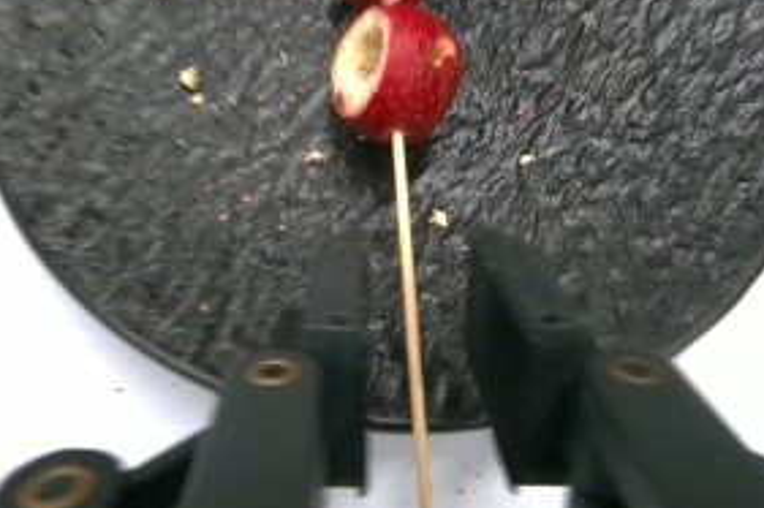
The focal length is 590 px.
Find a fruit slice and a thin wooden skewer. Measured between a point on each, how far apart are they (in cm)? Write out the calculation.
Fruit slice: pixel (398, 63), depth ≈ 12.3 cm
Thin wooden skewer: pixel (398, 137), depth ≈ 12.8 cm
Gap in the image plane ≈ 1.4 cm
Depth gap = 12.8 - 12.3 = 0.5 cm
Total distance = √(gap in the image plane² + depth gap²) = √(1.4² + 0.5²) = 1.5 cm
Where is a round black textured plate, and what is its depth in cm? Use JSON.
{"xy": [629, 20], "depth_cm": 15.9}
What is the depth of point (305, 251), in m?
0.134
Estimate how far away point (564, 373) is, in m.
0.074
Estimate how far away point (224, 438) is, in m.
0.060
